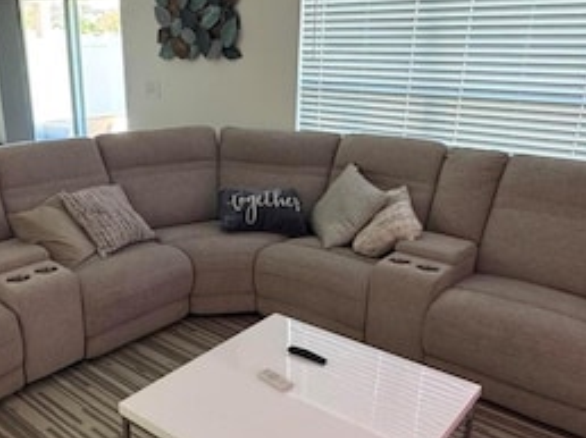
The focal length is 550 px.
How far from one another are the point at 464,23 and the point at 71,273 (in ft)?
8.05

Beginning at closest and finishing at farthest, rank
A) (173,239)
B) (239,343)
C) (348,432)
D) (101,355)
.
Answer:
(348,432)
(239,343)
(101,355)
(173,239)

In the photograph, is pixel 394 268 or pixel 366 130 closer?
pixel 394 268

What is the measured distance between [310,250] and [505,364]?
3.59 feet

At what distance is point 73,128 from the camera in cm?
538

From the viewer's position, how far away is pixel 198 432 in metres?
1.57

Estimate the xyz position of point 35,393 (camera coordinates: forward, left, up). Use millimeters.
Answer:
(2343, 1193, -806)

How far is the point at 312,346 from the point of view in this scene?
7.02 ft

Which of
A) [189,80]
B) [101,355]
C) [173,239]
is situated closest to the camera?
[101,355]

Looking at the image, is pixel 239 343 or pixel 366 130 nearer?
pixel 239 343

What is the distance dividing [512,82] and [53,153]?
8.25 ft

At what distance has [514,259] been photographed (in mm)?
2834

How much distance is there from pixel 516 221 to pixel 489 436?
106cm

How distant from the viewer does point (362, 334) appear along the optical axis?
2.78 meters

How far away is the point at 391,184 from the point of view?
3.22 m

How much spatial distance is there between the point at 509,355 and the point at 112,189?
7.07 feet

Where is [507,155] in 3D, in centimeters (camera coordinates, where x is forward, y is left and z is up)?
(301, -105, 30)

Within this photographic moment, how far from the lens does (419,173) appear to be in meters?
3.17

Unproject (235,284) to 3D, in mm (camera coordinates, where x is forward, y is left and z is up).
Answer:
(3095, 361, -389)

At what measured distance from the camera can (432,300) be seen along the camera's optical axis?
257 centimetres

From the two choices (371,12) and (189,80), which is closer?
(371,12)

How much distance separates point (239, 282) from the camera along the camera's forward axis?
3093mm

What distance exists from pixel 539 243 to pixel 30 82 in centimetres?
498
